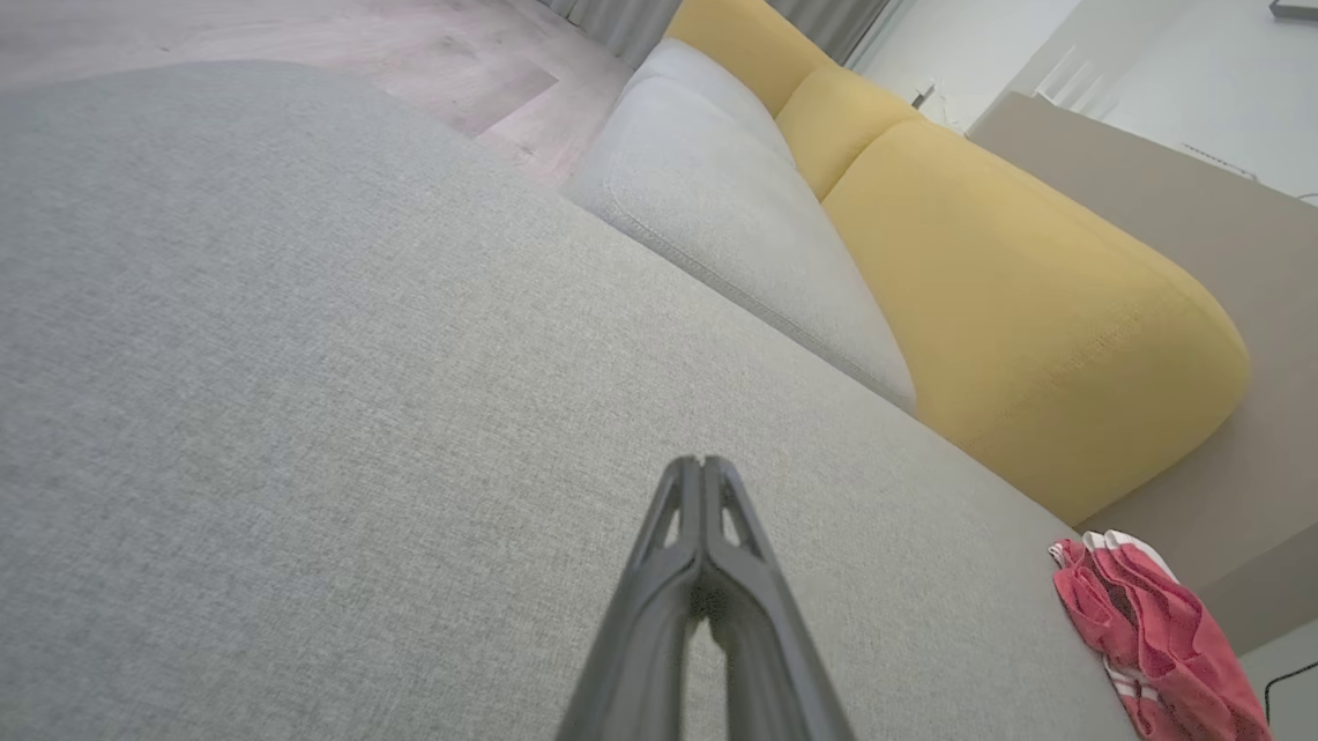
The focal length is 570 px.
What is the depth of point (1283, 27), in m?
1.260
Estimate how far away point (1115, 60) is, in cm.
162.0
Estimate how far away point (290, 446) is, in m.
0.190
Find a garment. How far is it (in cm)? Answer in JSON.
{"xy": [1159, 653], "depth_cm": 40.6}
